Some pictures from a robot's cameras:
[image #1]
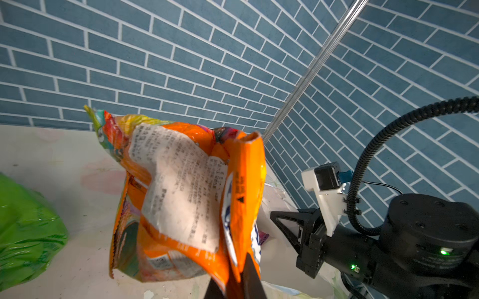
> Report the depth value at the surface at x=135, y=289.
32.7 centimetres
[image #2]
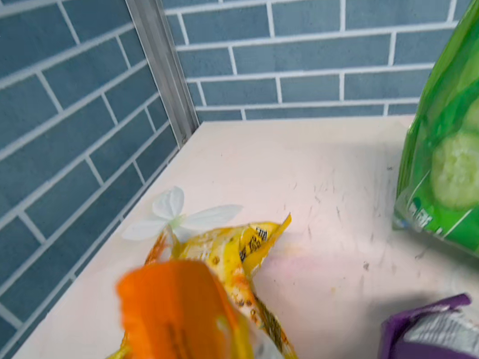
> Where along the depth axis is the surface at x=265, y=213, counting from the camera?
28.2 centimetres
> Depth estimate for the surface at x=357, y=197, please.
27.0 centimetres
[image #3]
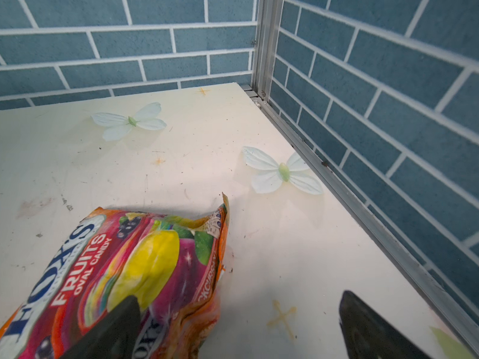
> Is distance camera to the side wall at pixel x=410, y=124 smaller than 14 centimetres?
no
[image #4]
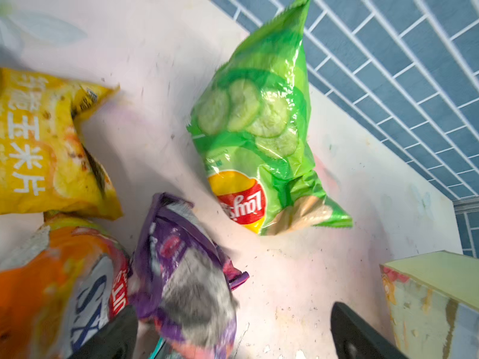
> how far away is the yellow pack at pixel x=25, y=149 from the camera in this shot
13.1 centimetres
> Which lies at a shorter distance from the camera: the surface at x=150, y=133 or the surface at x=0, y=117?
the surface at x=0, y=117
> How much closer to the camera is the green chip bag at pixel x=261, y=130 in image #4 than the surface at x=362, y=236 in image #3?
4.7 centimetres
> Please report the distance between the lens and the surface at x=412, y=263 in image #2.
19.9 centimetres
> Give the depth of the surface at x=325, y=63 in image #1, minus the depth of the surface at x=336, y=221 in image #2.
47.7 centimetres
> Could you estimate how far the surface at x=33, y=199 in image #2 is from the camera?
33.5 centimetres
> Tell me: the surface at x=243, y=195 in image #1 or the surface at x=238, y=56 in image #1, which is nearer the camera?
the surface at x=243, y=195 in image #1
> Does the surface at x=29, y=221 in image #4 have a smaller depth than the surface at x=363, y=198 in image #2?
yes
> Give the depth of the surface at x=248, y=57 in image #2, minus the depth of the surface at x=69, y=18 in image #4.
21.9 centimetres
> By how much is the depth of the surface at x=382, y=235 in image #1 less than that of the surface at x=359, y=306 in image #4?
12.6 centimetres
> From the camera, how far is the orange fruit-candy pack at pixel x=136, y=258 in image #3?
12.3 centimetres
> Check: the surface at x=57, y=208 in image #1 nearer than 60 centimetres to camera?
yes
